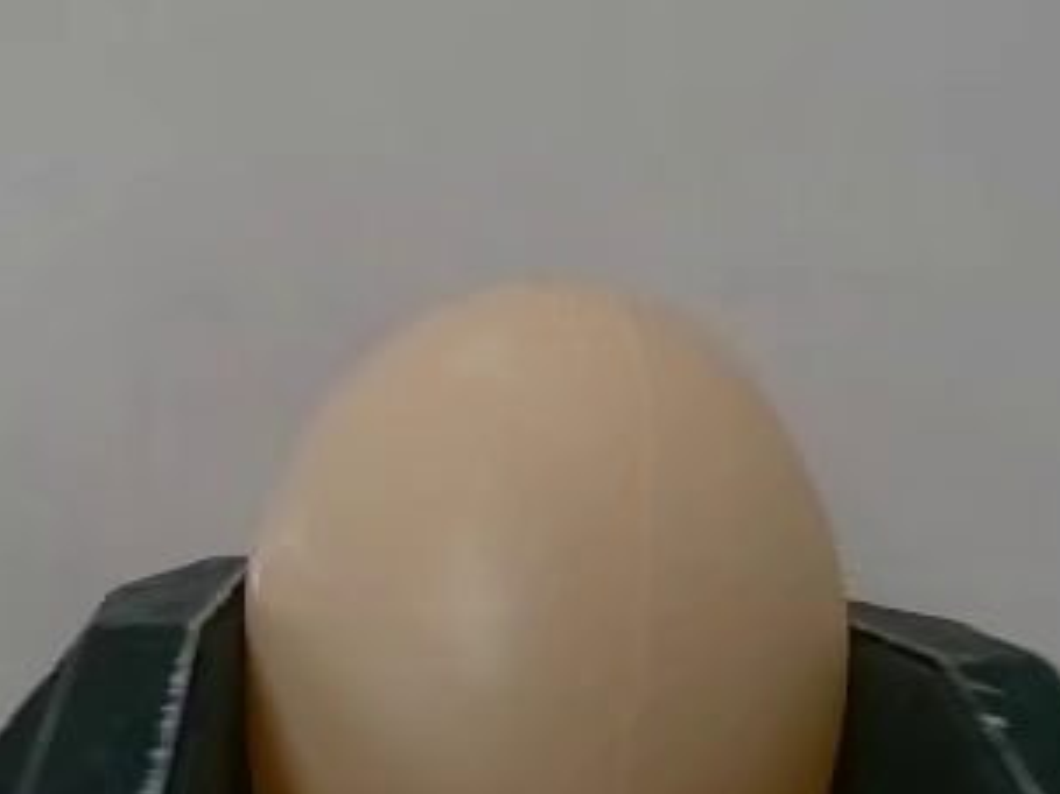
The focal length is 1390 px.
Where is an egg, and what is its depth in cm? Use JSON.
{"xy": [547, 589], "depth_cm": 7.9}
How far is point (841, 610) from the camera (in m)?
0.086
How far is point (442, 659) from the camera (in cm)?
7.8
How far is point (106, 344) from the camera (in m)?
0.127
